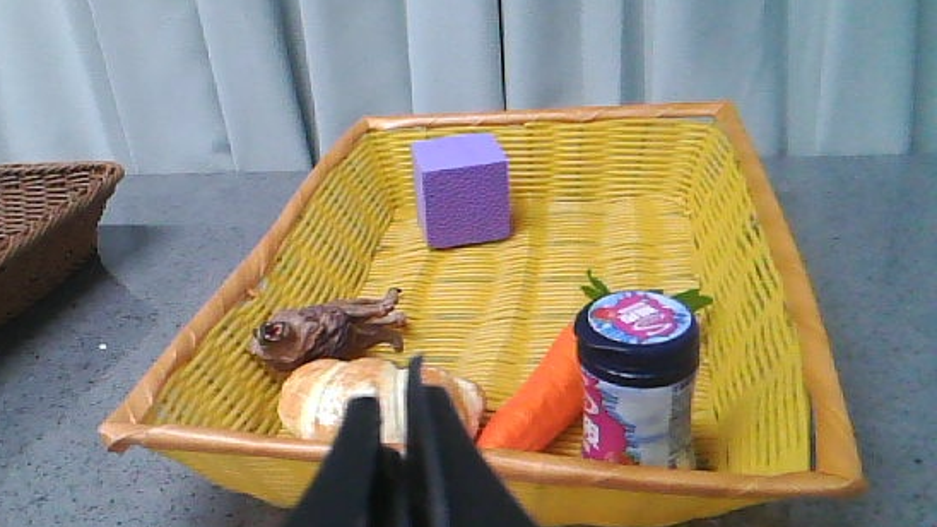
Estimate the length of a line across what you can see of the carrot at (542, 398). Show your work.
True size ≈ 2.9 cm
Opposite edges: (524, 383), (574, 425)
Size in pixels = √((574 - 524)² + (425 - 383)²) = 65 px
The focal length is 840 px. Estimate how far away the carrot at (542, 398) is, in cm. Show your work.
Depth = focal length · true size / size in pixels = 840 · 2.9 / 65 = 37.5 cm
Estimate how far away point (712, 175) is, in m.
0.571
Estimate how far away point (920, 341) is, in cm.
45.7
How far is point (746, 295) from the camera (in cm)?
43.1
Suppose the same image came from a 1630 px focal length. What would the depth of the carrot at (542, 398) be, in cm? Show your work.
Depth = focal length · true size / size in pixels = 1630 · 2.9 / 65 = 72.7 cm
